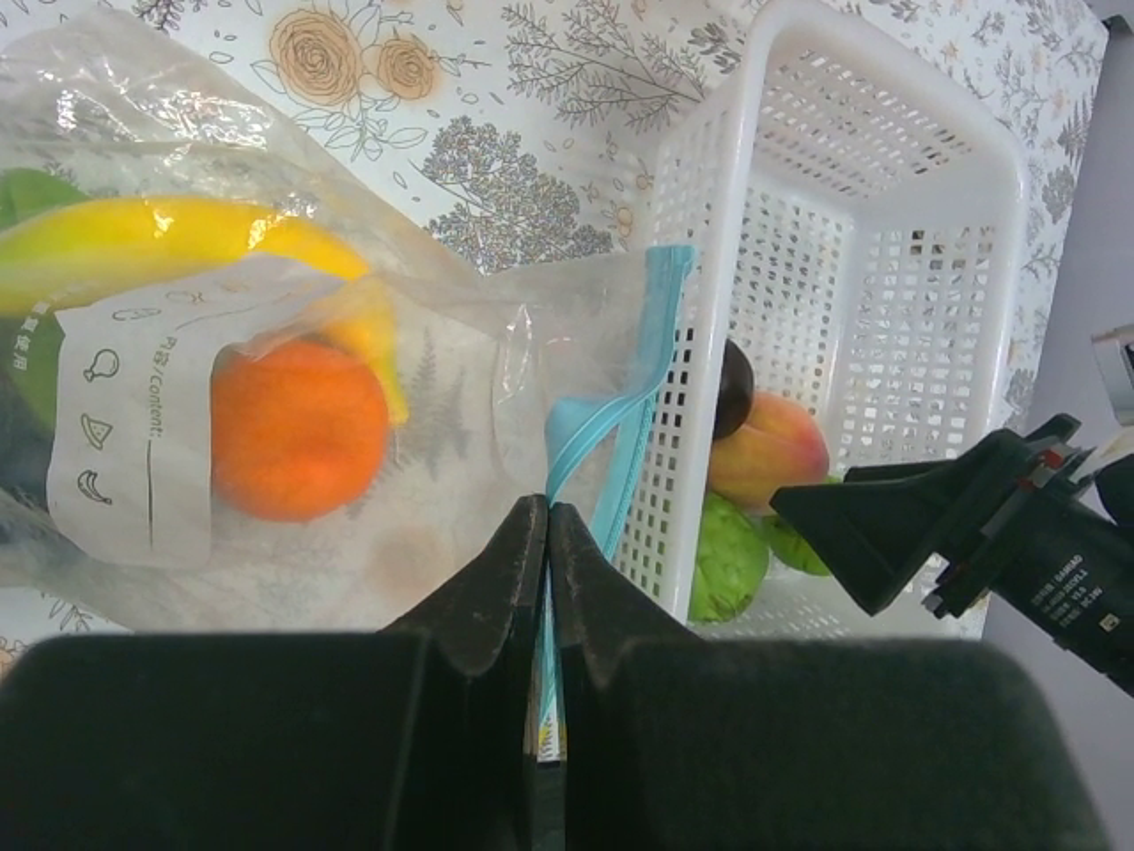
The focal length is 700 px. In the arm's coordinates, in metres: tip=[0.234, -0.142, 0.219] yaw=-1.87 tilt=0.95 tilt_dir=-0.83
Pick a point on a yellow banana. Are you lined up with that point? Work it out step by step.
Yellow banana: at (162, 240)
Spot straight below the gripper: (335, 447)
Gap right in the image ≈ -0.055 m
Gap up in the image ≈ 0.075 m
Image right, in the arm's axes = (cos(yaw), sin(yaw)) = (cos(-1.87), sin(-1.87)) = (-0.295, -0.956)
Image up, in the arm's axes = (-sin(yaw), cos(yaw)) = (0.956, -0.295)
Move = gap right × image right + gap up × image up = -0.055 × (-0.295, -0.956) + 0.075 × (0.956, -0.295) = (0.088, 0.030) m
New position = tip + move = (0.234, -0.142) + (0.088, 0.030) = (0.322, -0.112) m
Distance to move = √(0.088² + 0.030²) = 0.093 m
Lined up (within 0.02 m)? 0.093 ≥ 0.02, so no
